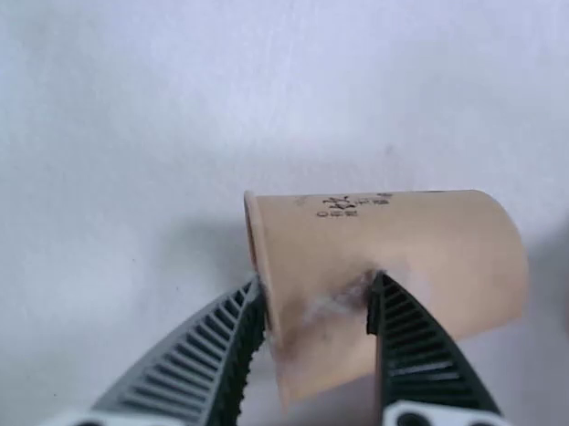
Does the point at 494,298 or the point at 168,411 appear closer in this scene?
the point at 168,411

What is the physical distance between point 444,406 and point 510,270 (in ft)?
0.234

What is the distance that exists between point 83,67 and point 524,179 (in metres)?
0.187

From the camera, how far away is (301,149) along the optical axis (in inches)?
6.75

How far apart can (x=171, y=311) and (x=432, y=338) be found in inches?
4.25

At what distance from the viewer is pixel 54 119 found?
169 millimetres

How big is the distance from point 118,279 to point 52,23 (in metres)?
0.109

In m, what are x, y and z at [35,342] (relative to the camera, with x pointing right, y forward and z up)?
(-0.100, 0.166, -0.052)

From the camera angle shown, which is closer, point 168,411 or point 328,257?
point 168,411

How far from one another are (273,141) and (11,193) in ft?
0.352

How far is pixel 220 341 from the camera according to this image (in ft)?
0.330

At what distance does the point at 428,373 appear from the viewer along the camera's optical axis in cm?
8.7

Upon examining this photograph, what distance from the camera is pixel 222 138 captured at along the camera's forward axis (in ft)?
0.558

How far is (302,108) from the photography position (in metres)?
0.171

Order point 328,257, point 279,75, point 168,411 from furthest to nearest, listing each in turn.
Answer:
point 279,75
point 328,257
point 168,411

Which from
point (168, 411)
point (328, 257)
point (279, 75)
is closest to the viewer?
point (168, 411)

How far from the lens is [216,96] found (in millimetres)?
171

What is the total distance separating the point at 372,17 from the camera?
17.5cm

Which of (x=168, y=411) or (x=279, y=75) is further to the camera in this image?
(x=279, y=75)

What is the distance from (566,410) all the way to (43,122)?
0.243m

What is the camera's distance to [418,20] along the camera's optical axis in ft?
0.575

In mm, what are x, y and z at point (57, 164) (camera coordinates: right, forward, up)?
(-92, 168, 20)

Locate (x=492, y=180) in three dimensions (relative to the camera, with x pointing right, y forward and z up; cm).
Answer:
(8.8, 17.3, 1.4)
